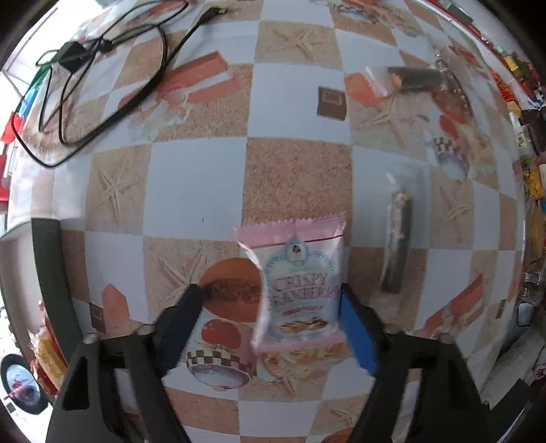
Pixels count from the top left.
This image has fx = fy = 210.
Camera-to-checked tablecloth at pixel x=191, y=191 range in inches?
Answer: 5 inches
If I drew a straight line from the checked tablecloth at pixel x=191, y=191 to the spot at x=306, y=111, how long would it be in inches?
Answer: 3 inches
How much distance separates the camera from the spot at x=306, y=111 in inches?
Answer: 4 inches
